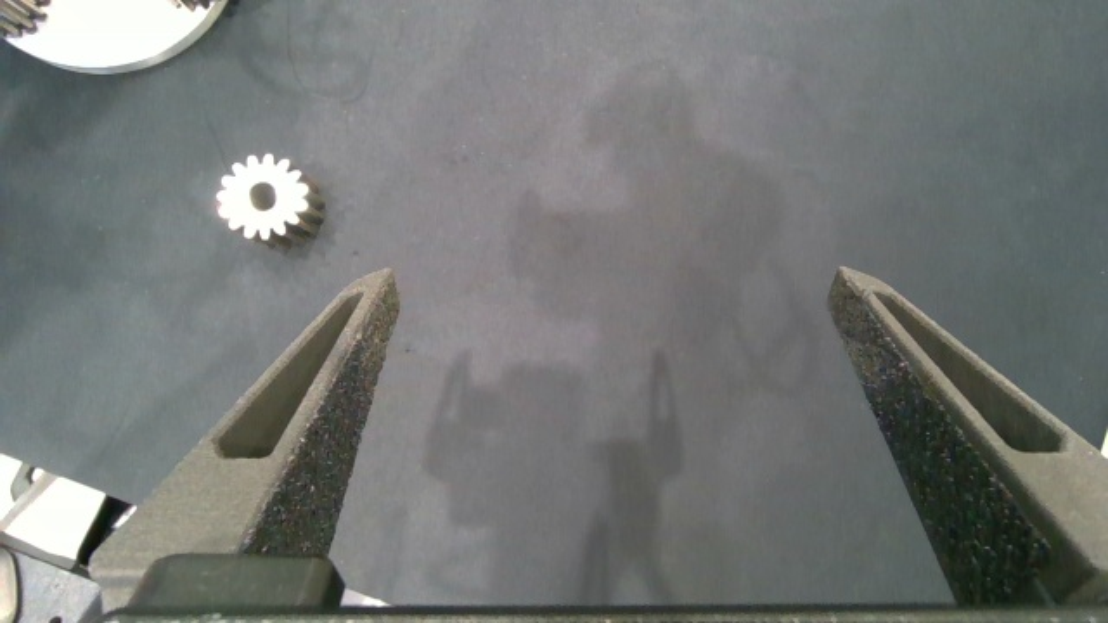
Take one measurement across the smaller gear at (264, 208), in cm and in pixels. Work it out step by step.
True size ~ 3.9 cm
Edge pixels: (242, 231), (300, 173)
Size in pixels = sqrt((300 - 242)**2 + (231 - 173)**2) = 82 px
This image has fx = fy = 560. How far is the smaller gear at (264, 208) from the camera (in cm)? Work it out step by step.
Distance = focal length * true size / size in pixels = 560 * 3.9 / 82 = 26.6 cm
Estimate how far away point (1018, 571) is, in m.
0.071
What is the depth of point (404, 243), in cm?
29.8
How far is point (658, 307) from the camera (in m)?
0.303
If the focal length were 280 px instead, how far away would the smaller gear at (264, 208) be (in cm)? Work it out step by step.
Distance = focal length * true size / size in pixels = 280 * 3.9 / 82 = 13.3 cm
